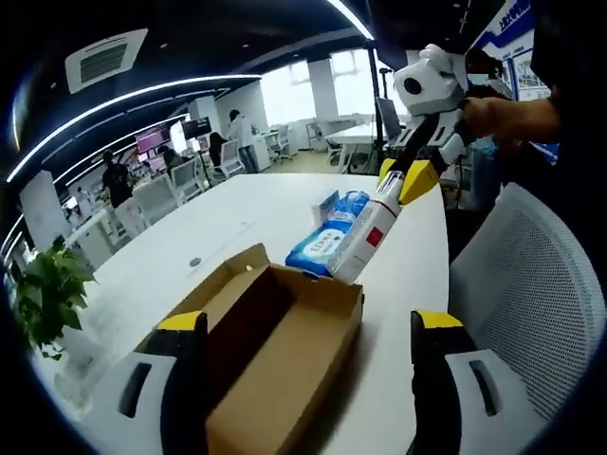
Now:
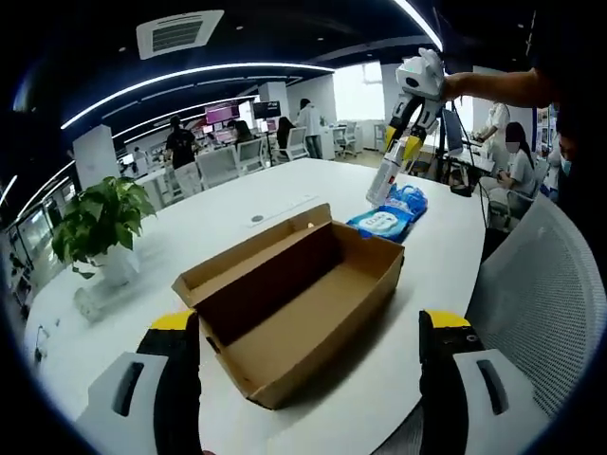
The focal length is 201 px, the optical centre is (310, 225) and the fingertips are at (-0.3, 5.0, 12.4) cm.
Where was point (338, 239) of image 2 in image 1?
[283, 281]
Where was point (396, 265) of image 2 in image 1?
[359, 304]
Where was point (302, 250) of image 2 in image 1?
[248, 300]
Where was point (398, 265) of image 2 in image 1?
[360, 303]
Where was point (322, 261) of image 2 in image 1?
[274, 306]
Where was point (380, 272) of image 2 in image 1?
[345, 314]
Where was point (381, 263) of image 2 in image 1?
[341, 302]
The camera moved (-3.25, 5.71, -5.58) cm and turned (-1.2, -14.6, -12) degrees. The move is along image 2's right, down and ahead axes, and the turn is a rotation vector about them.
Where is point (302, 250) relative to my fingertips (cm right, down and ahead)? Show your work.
Match in image 1: (248, 300)
Lens distortion: too large to triangulate
Depth: about 34.3 cm
Right of the camera = (x - centre x) * depth / focal length = (302 - 310) * 34.3 / 201 = -1.4 cm
Down from the camera = (y - centre y) * depth / focal length = (250 - 225) * 34.3 / 201 = 4.3 cm
From the fingertips = (right, down, depth) - fingertips = (-1.4, 4.3, 34.3) - (-0.3, 5.0, 12.4) = (-1.1, -0.7, 21.9) cm
Would closing now pinch that exact spot? no
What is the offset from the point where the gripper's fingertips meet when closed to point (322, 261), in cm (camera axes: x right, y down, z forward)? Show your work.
Match in image 1: (274, 306)
Lens distortion: too large to triangulate
Depth: about 38.6 cm
Right of the camera: about 2.5 cm
Down from the camera: about 7.0 cm
From the fingertips = (right, down, depth) - fingertips = (2.5, 7.0, 38.6) - (-0.3, 5.0, 12.4) = (2.8, 2.0, 26.2) cm
Would closing now pinch that exact spot? no
